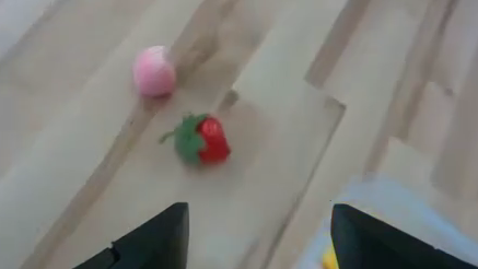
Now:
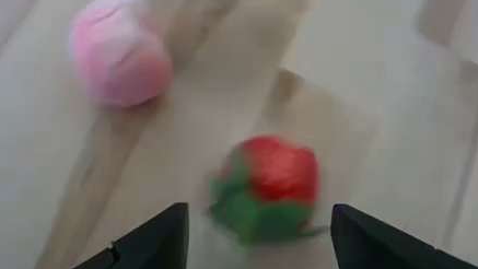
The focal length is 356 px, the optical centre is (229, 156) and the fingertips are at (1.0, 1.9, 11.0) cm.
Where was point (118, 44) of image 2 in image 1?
[155, 66]
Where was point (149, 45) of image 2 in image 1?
[168, 69]
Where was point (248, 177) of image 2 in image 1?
[197, 125]
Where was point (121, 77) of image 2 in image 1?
[154, 81]
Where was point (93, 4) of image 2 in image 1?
[147, 49]
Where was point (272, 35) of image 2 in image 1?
[229, 73]
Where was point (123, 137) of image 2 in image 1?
[148, 112]
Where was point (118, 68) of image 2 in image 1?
[153, 77]
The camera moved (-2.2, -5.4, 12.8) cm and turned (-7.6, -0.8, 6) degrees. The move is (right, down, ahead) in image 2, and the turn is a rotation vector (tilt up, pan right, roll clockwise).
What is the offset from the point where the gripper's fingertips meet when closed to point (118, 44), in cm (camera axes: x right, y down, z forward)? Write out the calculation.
Match in image 1: (155, 66)
Lens distortion: small, but the shift is too small to rely on once the turn is undone
Estimated depth ≈ 9.9 cm
Right of the camera = (x - centre x) * depth / focal length = (118 - 229) * 9.9 / 356 = -3.1 cm
Down from the camera = (y - centre y) * depth / focal length = (44 - 156) * 9.9 / 356 = -3.1 cm
From the fingertips = (right, down, depth) - fingertips = (-3.1, -3.1, 9.9) - (1.0, 1.9, 11.0) = (-4.1, -5.0, -1.1) cm
Between the fingers? no
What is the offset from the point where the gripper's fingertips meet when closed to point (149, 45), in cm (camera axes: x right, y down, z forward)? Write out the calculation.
Match in image 1: (168, 69)
Lens distortion: small
Corrected for the turn = (168, 69) rotated by (7.6, 0.8, -6) degrees = (159, 24)
Parallax in y = 24 - 45 = -21 px
Pixels from centre = 24 - 156 = -132 px
Depth = (focal length * move down - pixels from centre * move ahead) / parallax = (356 * (-5.4) - (-132) * 12.8) / (-21) = (-1922.4 - (-1689.6)) / (-21) = -232.8 / (-21) = 11.1 cm
Right of the camera = (x - centre x) * depth / focal length = (149 - 229) * 11.1 / 356 = -2.5 cm
Down from the camera = (y - centre y) * depth / focal length = (45 - 156) * 11.1 / 356 = -3.5 cm
From the fingertips = (right, down, depth) - fingertips = (-2.5, -3.5, 11.1) - (1.0, 1.9, 11.0) = (-3.5, -5.4, 0.1) cm
Between the fingers? no
